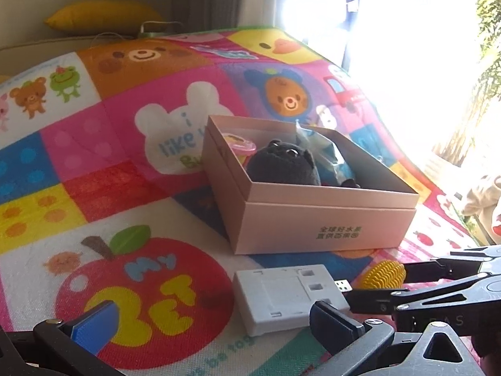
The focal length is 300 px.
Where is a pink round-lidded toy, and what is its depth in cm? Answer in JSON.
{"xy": [244, 144], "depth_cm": 35.8}
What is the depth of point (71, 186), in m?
0.322
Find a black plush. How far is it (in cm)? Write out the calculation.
Location: (279, 162)
Edges: (249, 159), (314, 164)
Apparent size = √((314 − 249)² + (164 − 159)²) = 65 px
Physical size ≈ 5.7 cm
Distance = focal length × physical size ÷ apparent size = 300 × 5.7 ÷ 65 = 26.3 cm
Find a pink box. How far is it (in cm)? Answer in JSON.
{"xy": [266, 218], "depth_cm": 23.7}
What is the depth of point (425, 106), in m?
1.586
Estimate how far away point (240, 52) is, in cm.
55.8
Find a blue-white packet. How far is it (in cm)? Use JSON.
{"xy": [332, 169], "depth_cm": 30.1}
